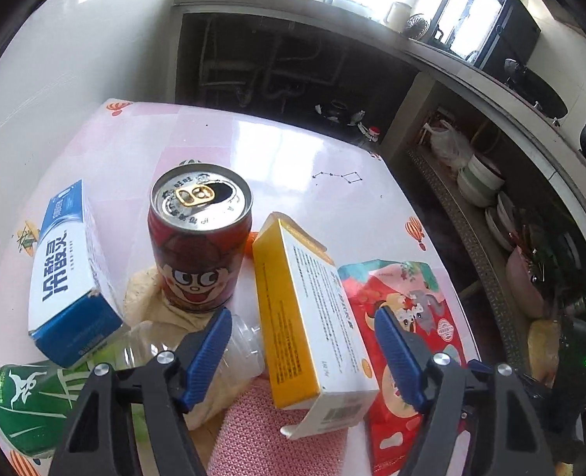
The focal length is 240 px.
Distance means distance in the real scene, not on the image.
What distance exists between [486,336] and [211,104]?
1.80 metres

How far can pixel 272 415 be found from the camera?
11.7 centimetres

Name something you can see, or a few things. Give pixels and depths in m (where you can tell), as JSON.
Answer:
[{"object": "green label", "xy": [47, 394]}, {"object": "red can", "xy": [201, 242], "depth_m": 0.117}, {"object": "pink cloth", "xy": [277, 445], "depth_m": 0.104}]

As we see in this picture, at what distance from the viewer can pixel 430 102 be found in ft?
2.30

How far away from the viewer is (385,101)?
3.595 ft

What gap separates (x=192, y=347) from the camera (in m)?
0.08

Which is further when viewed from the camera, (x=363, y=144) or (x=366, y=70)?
(x=366, y=70)

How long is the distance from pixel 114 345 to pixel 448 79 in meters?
0.96

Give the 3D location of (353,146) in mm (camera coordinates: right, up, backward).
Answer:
(111, 172, -415)

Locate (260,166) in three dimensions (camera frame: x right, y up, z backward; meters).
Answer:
(-0.044, 0.096, -0.312)

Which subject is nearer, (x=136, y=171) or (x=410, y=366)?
(x=410, y=366)

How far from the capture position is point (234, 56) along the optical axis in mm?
1020

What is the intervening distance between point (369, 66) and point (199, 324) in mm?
1375

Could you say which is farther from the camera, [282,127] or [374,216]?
[282,127]

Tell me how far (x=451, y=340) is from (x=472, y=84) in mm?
701

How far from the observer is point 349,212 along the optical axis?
0.30 metres

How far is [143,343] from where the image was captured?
0.10 meters

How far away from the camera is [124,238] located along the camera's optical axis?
200 mm
